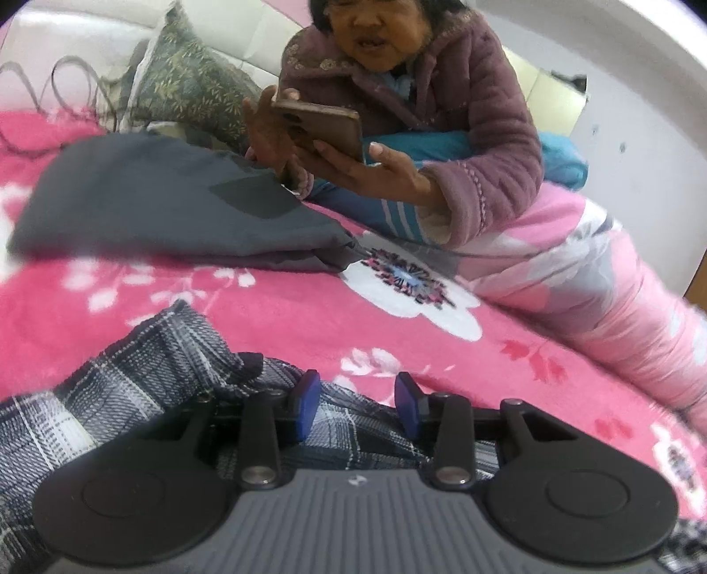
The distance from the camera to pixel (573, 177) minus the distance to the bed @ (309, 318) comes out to 12.7 inches.
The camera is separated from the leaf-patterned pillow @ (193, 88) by 16.1 inches.
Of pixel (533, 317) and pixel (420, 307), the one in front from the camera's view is pixel (420, 307).
